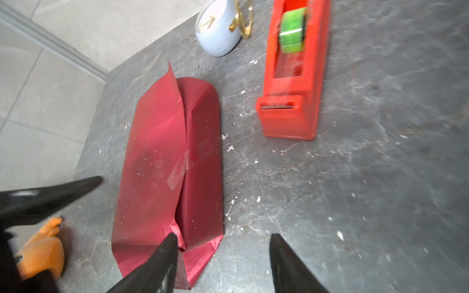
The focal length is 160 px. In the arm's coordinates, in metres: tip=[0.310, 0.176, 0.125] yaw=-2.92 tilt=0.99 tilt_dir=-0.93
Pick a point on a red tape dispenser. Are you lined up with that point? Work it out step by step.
Red tape dispenser: at (292, 76)
Where the gripper would land if lowered vertically: (276, 230)
Error right in the picture ≈ 0.050 m
Error up in the picture ≈ 0.138 m
Picture right, in the arm's axes = (cos(yaw), sin(yaw)) = (cos(-2.92), sin(-2.92)) = (-0.976, -0.220)
Picture up, in the arm's axes = (-sin(yaw), cos(yaw)) = (0.220, -0.976)
Move = error right × picture right + error up × picture up = 0.050 × (-0.976, -0.220) + 0.138 × (0.220, -0.976) = (-0.018, -0.146) m
Goal = tip + move = (0.310, 0.176) + (-0.018, -0.146) = (0.292, 0.030) m
Length of the move = √((-0.018)² + (-0.146)²) = 0.147 m
Lined up (within 0.02 m)? 0.147 ≥ 0.02, so no
